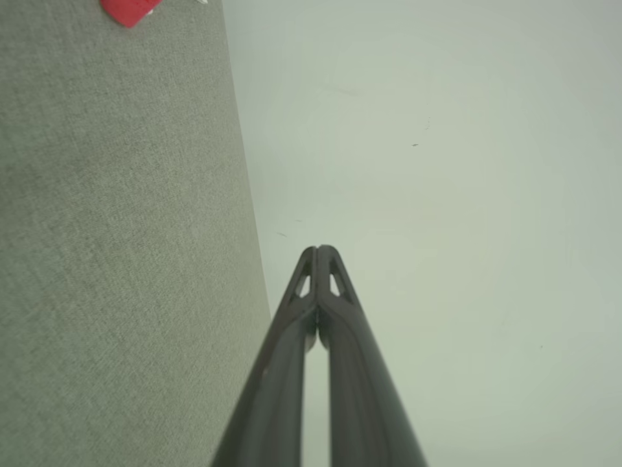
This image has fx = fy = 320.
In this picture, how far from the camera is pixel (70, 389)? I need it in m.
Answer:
0.148 m
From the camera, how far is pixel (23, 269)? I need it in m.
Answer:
0.129 m
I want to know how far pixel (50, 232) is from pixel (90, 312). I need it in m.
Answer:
0.046 m
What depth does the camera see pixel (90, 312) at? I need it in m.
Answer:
0.162 m
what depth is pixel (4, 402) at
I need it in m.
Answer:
0.118 m
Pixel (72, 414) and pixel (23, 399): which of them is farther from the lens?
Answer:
Pixel (72, 414)
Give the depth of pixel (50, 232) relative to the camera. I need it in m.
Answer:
0.143 m
